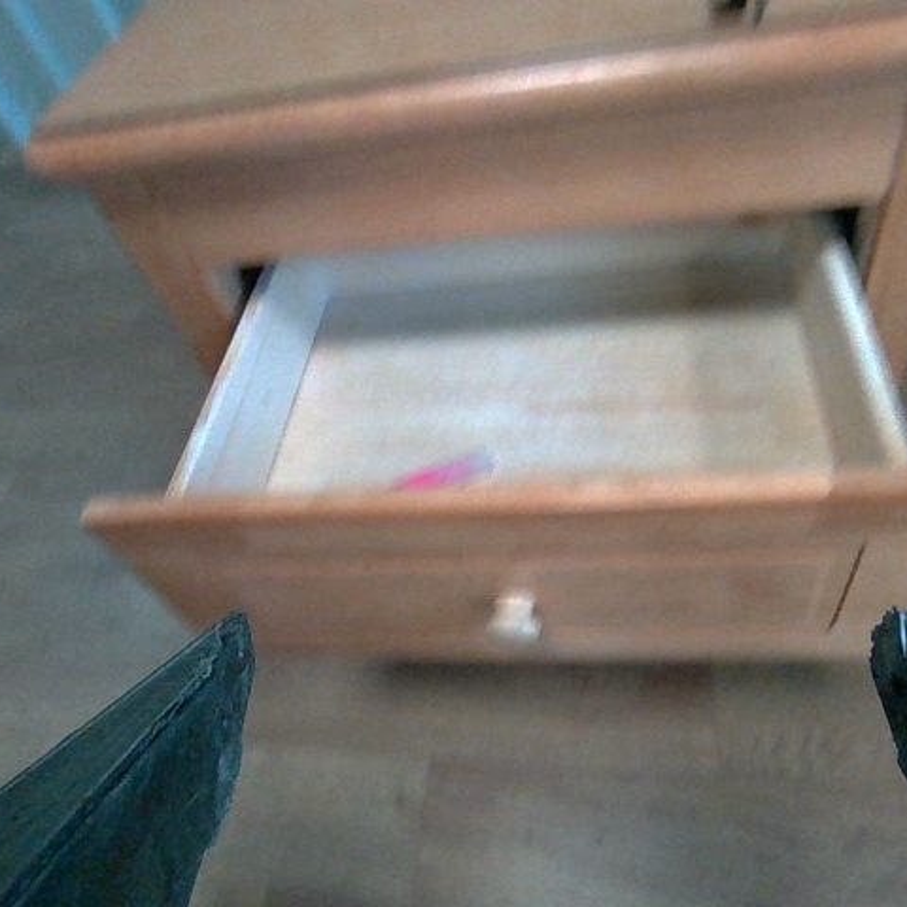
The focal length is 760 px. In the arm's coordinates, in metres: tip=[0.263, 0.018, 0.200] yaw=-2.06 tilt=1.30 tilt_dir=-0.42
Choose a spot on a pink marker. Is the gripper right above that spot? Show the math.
Pink marker: at (441, 473)
Where the gripper would land: below the picture
Offset right in the picture ~ -0.085 m
Offset up in the picture ~ 0.255 m
Picture right, in the arm's axes = (cos(yaw), sin(yaw)) = (cos(-2.06), sin(-2.06)) = (-0.470, -0.883)
Picture up, in the arm's axes = (-sin(yaw), cos(yaw)) = (0.883, -0.470)
Move = offset right * picture right + offset up * picture up = -0.085 * (-0.470, -0.883) + 0.255 * (0.883, -0.470) = (0.265, -0.045) m
Goal = tip + move = (0.263, 0.018) + (0.265, -0.045) = (0.528, -0.027) m
Length of the move = sqrt(0.265**2 + (-0.045)**2) = 0.269 m
Lined up (within 0.02 m)? 0.269 >= 0.02, so no
